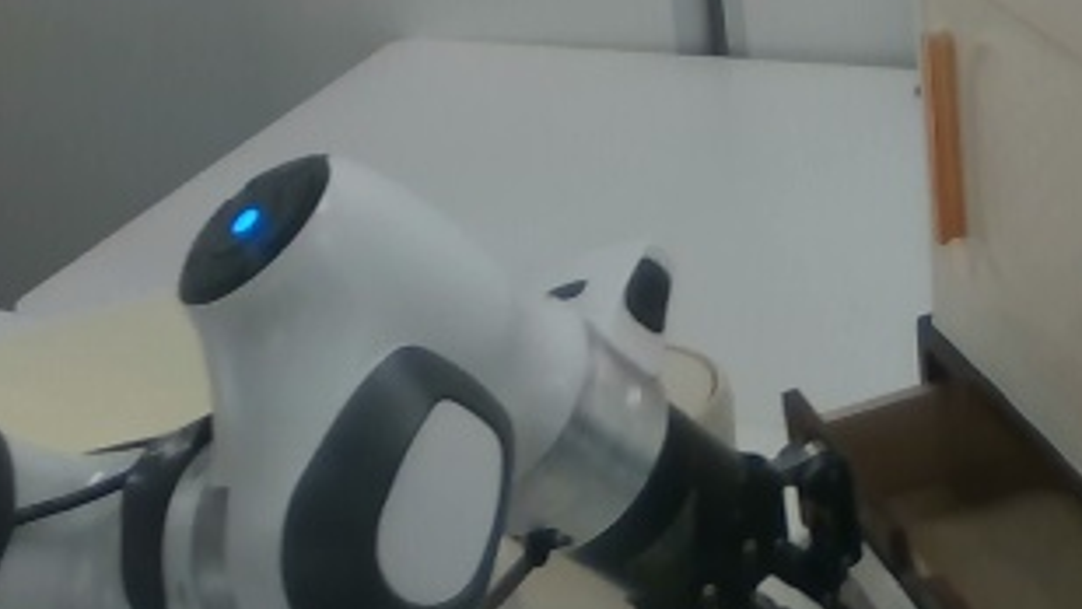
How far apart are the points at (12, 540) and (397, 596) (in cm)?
14.2
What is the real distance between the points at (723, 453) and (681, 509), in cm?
3.8
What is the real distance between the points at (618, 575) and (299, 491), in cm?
18.6
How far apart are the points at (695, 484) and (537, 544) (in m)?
0.07
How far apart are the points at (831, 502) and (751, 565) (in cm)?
4.3
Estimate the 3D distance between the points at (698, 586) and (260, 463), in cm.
23.6
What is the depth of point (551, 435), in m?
0.78
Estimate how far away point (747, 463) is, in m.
0.87
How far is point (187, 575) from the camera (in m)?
0.72
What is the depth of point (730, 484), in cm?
84.5
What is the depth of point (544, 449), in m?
0.77
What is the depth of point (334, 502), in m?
0.69
